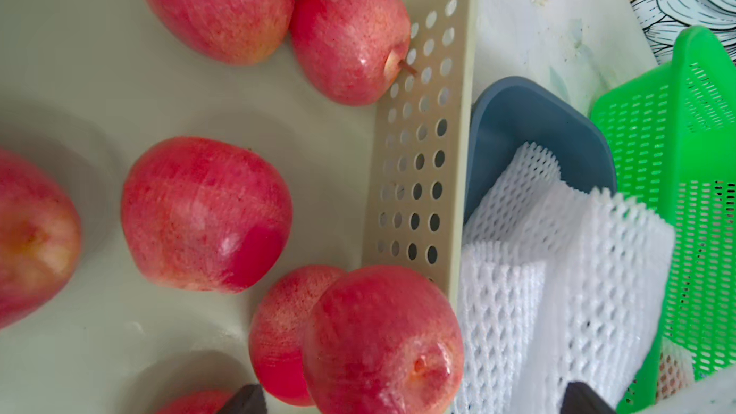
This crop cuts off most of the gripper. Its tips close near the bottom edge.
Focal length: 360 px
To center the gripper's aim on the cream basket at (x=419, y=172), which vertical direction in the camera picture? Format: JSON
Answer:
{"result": "up"}
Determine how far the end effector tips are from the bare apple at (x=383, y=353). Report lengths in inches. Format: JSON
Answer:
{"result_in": 1.0}
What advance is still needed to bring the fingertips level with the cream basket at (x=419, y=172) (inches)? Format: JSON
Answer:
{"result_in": 4.5}
